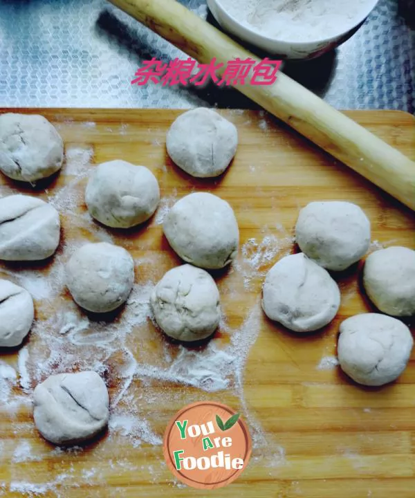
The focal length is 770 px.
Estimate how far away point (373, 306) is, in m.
0.54
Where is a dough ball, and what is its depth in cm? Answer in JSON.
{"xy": [187, 303], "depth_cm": 51.5}
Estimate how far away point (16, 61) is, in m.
0.58
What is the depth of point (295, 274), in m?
0.53
